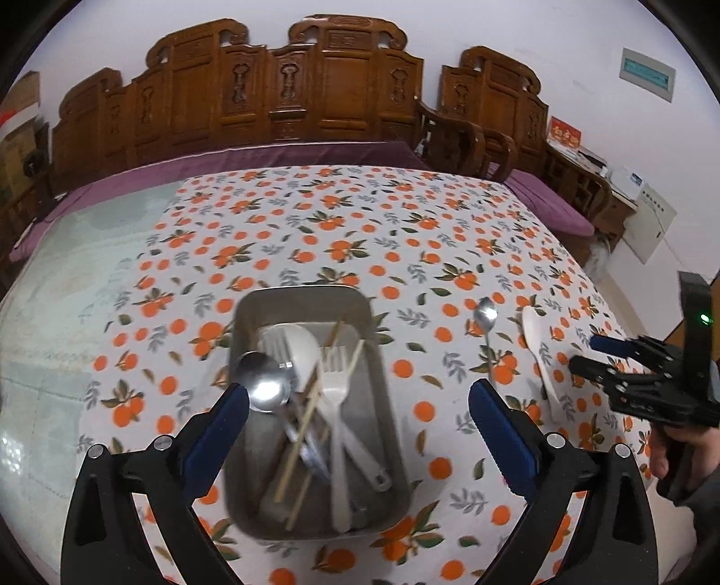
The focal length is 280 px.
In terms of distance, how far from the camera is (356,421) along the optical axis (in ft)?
0.751

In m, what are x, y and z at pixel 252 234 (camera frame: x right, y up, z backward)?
(-0.163, 0.109, -0.388)

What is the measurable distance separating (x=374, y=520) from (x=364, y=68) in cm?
141.2

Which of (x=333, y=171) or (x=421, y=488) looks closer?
(x=421, y=488)

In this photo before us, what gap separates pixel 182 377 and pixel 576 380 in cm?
47.0

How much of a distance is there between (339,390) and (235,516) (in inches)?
5.25

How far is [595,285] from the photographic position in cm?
133.5

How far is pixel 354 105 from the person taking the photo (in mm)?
983

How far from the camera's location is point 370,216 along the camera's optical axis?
450mm

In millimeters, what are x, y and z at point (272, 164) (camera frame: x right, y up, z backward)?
(-305, 492, -840)

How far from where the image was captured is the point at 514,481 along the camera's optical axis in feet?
0.214

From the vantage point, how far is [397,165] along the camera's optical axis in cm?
91.3

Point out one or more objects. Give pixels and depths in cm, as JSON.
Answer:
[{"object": "metal tray", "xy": [245, 315], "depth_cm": 24.1}]

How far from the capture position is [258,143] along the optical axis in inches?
39.66

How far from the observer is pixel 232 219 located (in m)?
0.411

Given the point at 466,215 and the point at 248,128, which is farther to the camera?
the point at 248,128

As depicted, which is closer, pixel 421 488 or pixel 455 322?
pixel 421 488
